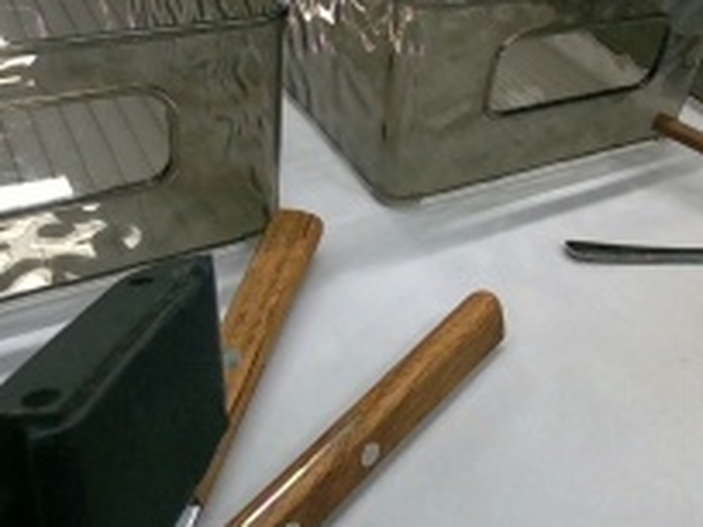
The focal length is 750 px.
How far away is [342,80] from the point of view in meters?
0.267

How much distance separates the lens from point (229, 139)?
217 millimetres

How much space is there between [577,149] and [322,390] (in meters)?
0.152

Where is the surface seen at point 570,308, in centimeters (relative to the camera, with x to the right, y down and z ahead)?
(7.0, 1.4, 23.3)

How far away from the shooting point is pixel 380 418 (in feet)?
0.595

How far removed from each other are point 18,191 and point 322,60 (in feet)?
0.398

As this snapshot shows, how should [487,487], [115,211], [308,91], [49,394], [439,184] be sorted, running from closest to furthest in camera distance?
[49,394] < [487,487] < [115,211] < [439,184] < [308,91]

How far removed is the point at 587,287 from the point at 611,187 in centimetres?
6.4

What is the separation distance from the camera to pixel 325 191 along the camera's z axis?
0.893 ft

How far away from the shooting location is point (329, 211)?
0.864 ft

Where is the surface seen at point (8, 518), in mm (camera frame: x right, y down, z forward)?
(-29, 22, 69)

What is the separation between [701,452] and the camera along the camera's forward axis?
193mm

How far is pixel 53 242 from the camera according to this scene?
0.697 ft

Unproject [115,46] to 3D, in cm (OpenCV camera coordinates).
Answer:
(-5.6, -5.2, 18.5)

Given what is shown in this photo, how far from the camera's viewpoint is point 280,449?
189 mm

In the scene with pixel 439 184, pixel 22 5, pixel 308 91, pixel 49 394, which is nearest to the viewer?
pixel 49 394

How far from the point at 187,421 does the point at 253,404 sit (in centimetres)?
10.9

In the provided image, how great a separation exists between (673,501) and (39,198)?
0.588 feet

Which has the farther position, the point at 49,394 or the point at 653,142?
the point at 653,142

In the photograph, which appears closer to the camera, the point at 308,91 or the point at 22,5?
the point at 308,91

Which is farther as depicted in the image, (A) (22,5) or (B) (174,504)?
(A) (22,5)

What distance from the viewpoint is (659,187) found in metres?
0.289

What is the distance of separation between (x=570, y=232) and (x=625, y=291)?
0.106ft
